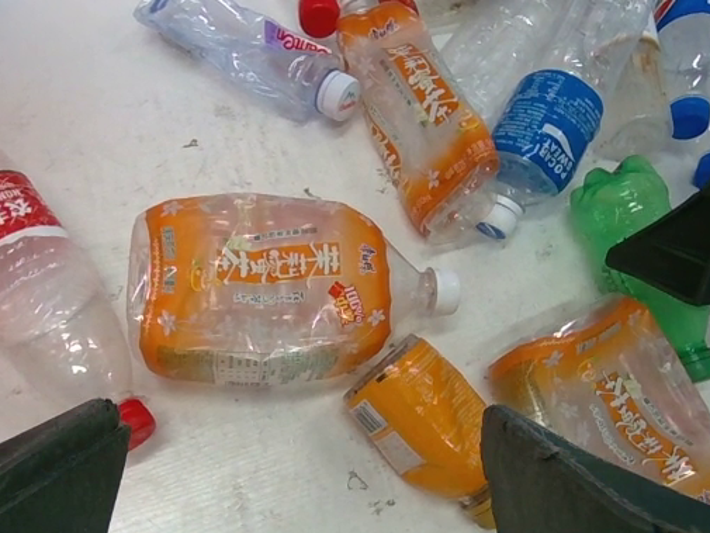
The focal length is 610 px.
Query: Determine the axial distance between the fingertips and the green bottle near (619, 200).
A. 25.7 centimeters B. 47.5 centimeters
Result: A
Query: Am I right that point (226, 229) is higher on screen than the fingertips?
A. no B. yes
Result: B
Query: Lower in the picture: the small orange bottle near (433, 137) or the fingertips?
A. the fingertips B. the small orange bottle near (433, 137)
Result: A
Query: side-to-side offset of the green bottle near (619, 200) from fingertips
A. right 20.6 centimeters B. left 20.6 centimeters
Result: A
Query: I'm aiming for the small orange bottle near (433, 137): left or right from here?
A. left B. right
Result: B
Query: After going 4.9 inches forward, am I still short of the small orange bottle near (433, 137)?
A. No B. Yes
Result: B
